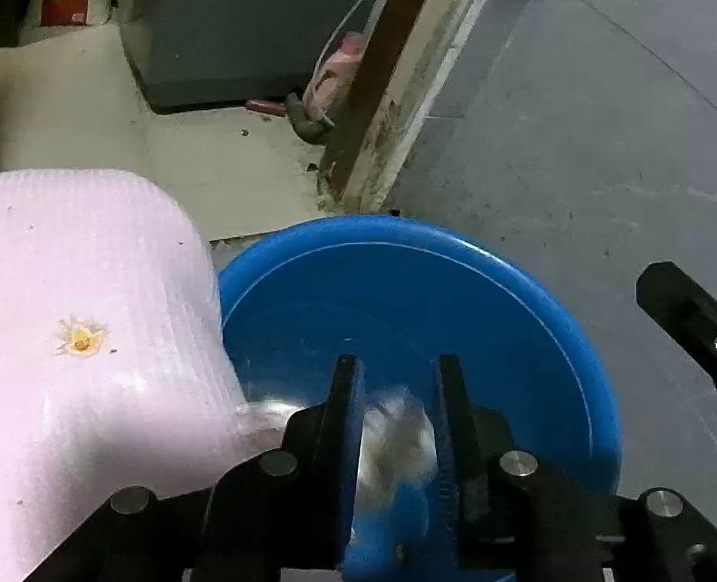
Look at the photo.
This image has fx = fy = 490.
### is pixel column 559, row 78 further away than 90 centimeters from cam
No

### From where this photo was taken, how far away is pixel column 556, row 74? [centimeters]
62.9

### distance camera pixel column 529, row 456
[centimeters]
8.0

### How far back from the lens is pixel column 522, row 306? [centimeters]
34.6

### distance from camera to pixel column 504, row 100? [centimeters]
72.6

